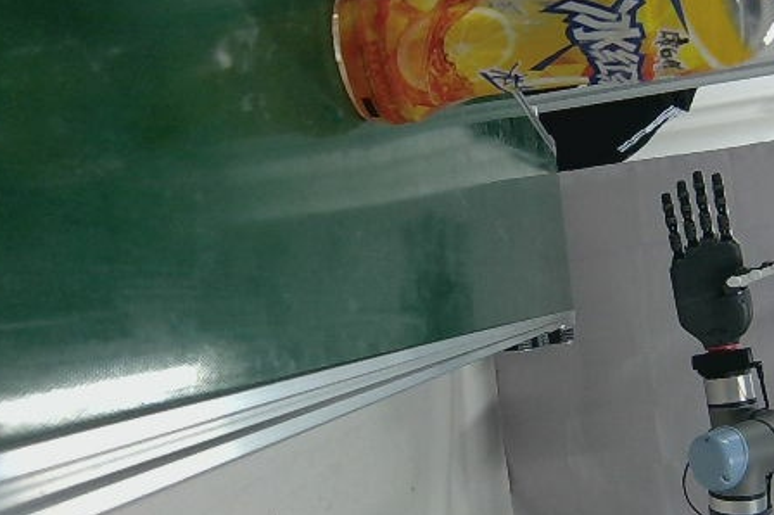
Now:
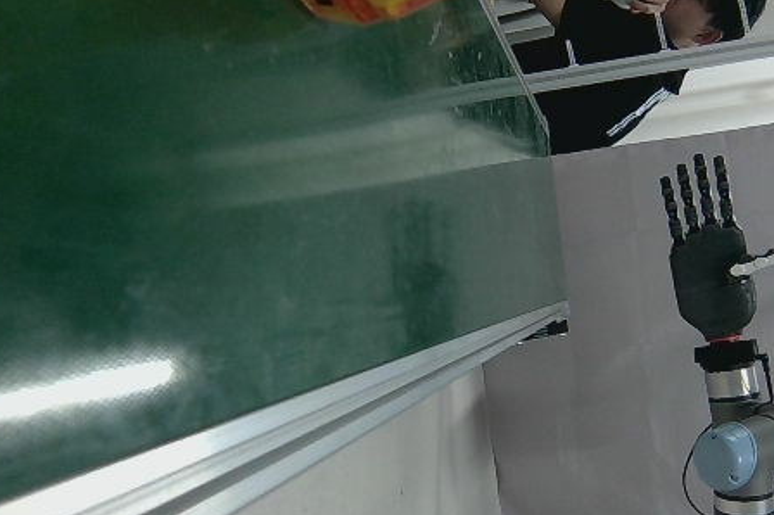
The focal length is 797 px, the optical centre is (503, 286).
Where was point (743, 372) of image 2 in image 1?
[740, 379]
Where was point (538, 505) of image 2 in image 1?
[548, 507]
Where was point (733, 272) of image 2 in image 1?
[730, 283]
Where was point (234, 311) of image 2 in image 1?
[257, 309]
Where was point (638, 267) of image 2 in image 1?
[644, 278]
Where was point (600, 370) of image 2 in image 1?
[607, 378]
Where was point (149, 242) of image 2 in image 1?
[200, 260]
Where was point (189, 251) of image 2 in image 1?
[226, 266]
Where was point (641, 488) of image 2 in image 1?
[647, 491]
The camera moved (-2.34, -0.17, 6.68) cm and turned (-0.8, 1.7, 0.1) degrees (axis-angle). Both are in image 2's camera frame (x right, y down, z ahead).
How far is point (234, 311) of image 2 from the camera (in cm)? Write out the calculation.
In image 1: (257, 309)
Lens distortion: small
Without the rotation = (257, 309) rotated by (0.8, -1.7, -0.1) degrees = (231, 298)
Disparity in y = 298 − 311 = -13 px
Pixels from centre = 298 − 286 = 12 px
Depth = (focal length × move down − pixels from centre × move ahead) ÷ disparity = (797 × (-0.17) − 12 × 6.68) ÷ (-13) = (-135.49 − 80.16) ÷ (-13) = -215.65 ÷ (-13) = 16.6 cm
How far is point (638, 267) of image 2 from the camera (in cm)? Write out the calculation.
In image 1: (644, 278)
Lens distortion: small
Without the rotation = (644, 278) rotated by (0.8, -1.7, -0.1) degrees = (620, 267)
Disparity in x = 620 − 638 = -18 px
Pixels from centre = 620 − 503 = 117 px
Depth = (focal length × move right − pixels from centre × move ahead) ÷ disparity = (797 × (-2.34) − 117 × 6.68) ÷ (-18) = (-1864.98 − 781.56) ÷ (-18) = -2646.54 ÷ (-18) = 147.0 cm
